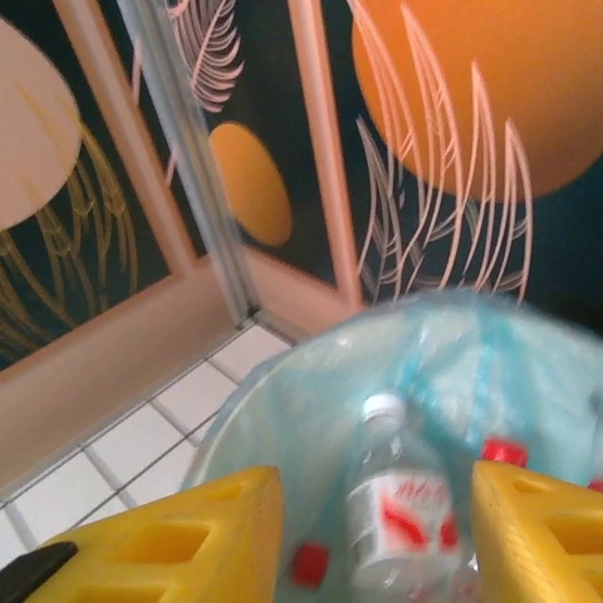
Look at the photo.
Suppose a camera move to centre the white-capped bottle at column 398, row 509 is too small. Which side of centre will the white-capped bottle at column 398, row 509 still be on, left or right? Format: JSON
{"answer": "right"}
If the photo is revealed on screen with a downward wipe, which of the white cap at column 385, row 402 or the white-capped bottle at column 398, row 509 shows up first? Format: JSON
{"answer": "the white cap"}
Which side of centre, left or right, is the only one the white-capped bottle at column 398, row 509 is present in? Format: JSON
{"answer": "right"}
